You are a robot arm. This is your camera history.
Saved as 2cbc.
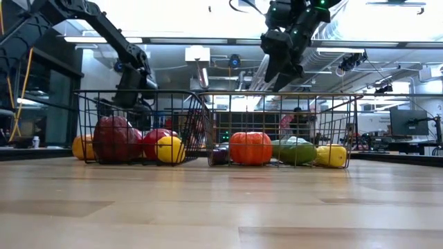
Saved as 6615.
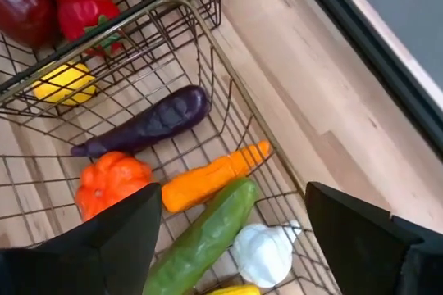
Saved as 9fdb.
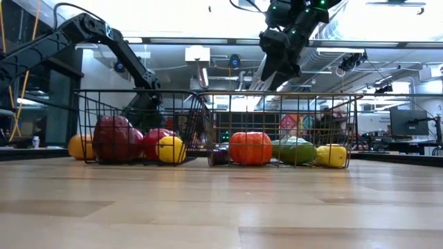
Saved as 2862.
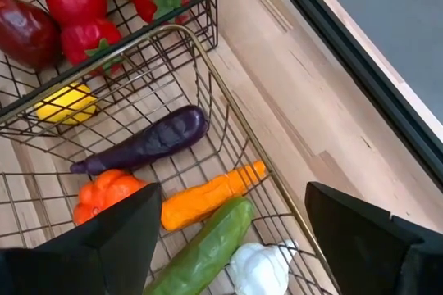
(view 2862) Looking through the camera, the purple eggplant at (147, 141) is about 28.7 cm away.
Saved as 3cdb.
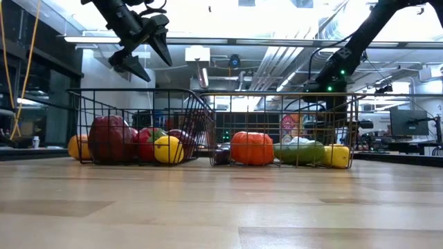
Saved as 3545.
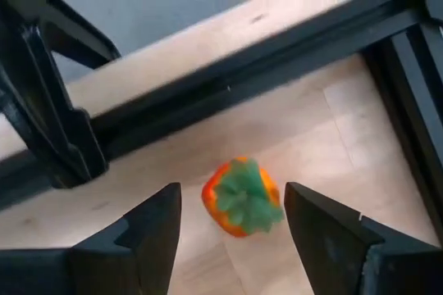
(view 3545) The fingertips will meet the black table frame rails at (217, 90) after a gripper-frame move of 0.8 cm left, 3.8 cm up and 2.9 cm forward.
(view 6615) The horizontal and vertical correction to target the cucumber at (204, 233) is 1.8 cm left and 11.0 cm down.
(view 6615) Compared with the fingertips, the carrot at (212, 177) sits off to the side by 1.0 cm left.
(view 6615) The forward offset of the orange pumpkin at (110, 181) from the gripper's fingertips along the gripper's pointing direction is 12.8 cm.
